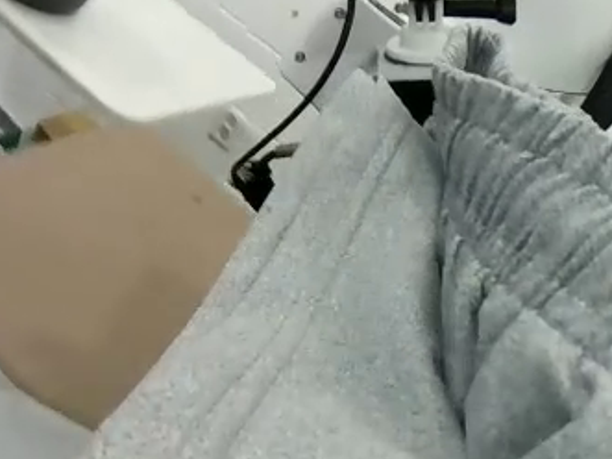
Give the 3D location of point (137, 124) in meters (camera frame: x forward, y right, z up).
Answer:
(0.871, -0.226, 0.139)

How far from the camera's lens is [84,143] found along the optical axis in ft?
2.356

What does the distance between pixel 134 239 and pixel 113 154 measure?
0.489 ft

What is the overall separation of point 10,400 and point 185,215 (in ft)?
1.159

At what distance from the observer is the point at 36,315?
1.605ft

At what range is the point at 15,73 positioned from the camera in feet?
6.765

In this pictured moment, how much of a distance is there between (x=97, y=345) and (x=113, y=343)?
1.6 centimetres

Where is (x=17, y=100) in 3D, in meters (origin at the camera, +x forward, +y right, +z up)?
(2.079, -0.970, 0.429)

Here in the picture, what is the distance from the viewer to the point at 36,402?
0.429m

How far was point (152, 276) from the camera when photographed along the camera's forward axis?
0.618 meters

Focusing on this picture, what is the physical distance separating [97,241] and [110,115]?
0.299 meters

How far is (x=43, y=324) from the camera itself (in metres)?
0.488

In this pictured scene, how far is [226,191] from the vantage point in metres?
0.836

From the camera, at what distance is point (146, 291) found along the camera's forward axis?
23.42 inches
